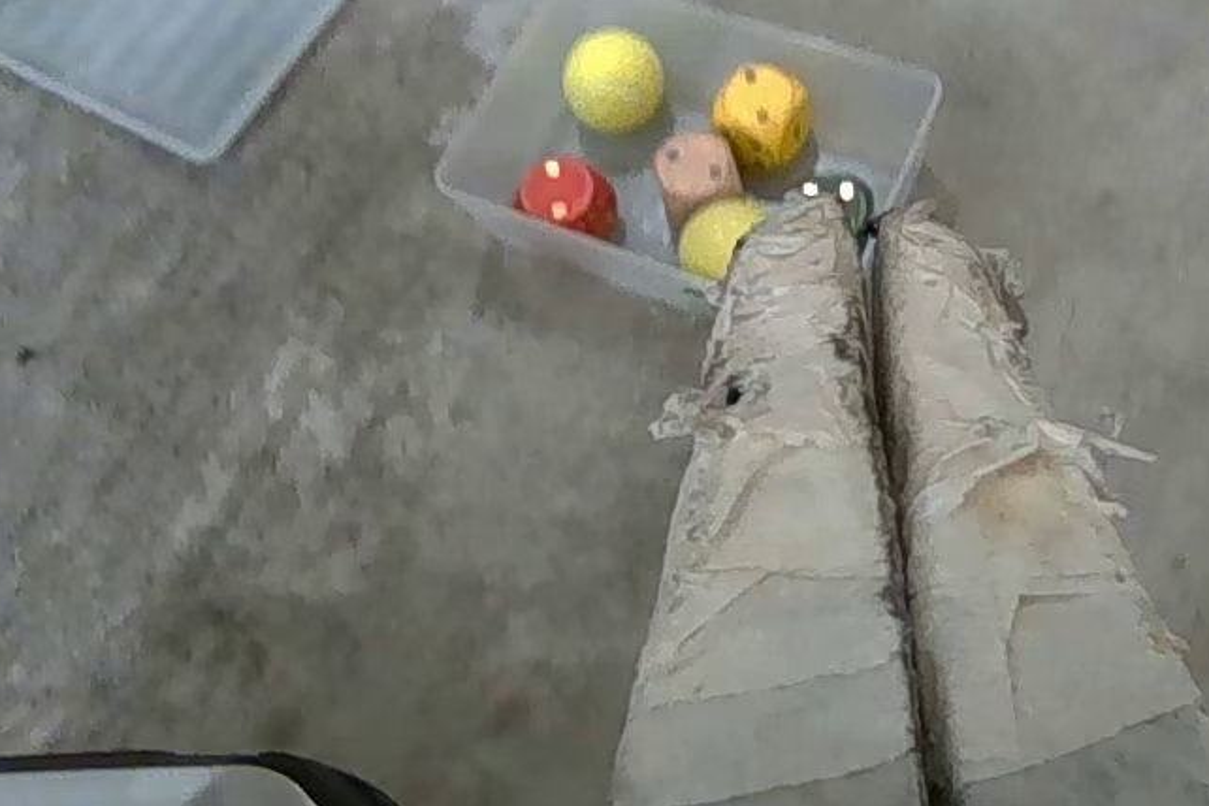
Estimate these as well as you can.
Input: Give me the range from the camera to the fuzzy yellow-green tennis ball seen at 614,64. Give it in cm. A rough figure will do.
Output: 78 centimetres
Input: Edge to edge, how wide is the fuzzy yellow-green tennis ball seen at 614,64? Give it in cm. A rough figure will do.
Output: 6 centimetres
